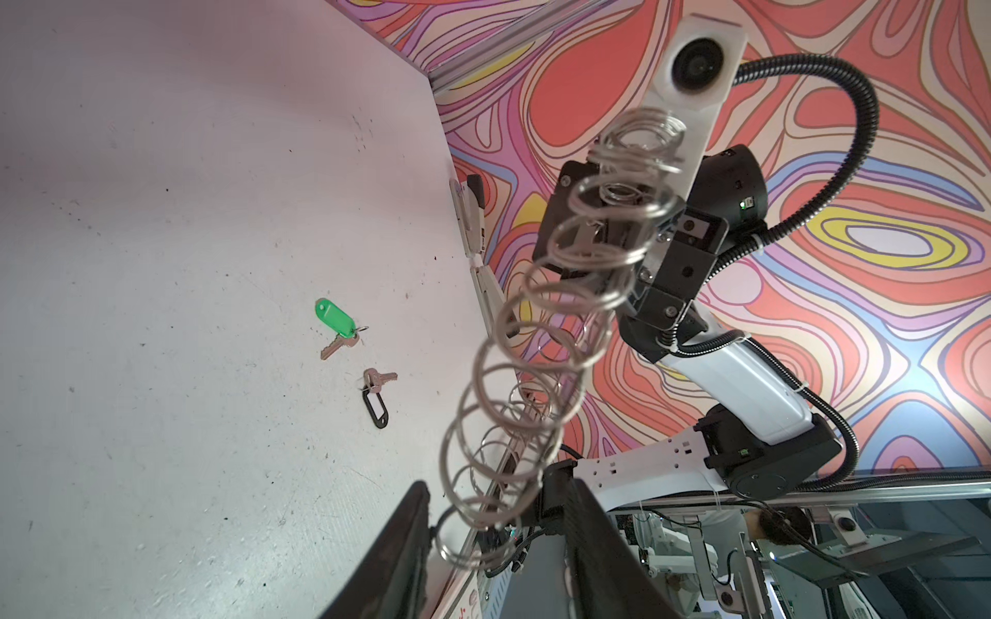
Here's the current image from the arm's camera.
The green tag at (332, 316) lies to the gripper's left.
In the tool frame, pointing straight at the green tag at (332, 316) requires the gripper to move down.
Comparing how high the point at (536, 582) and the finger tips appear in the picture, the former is lower.
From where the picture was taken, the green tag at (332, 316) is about 35 cm away.
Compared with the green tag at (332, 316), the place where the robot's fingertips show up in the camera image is lower.
